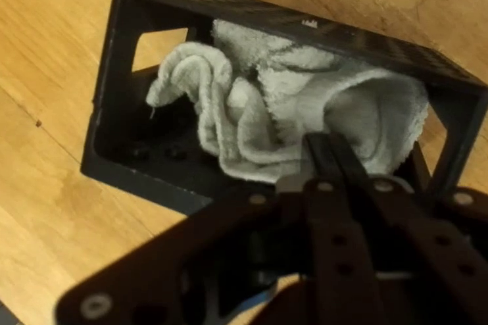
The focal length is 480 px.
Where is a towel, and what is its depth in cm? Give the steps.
Pixel: (289, 104)
Opposite edges: (156, 78), (410, 150)
Apparent size = sqrt((410 - 156)^2 + (150 - 78)^2) = 264 px
Actual size ≈ 11.3 cm
Depth = focal length * actual size / apparent size = 480 * 11.3 / 264 = 20.5 cm
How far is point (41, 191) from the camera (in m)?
0.365
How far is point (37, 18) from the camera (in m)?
0.337
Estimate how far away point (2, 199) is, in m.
0.376
